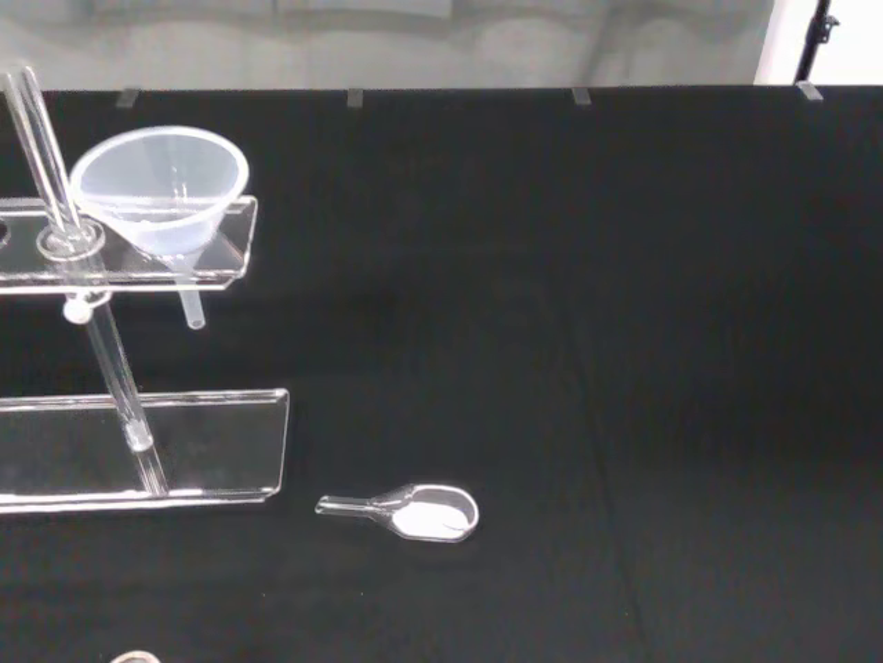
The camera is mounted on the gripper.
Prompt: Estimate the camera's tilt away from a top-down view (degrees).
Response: 48

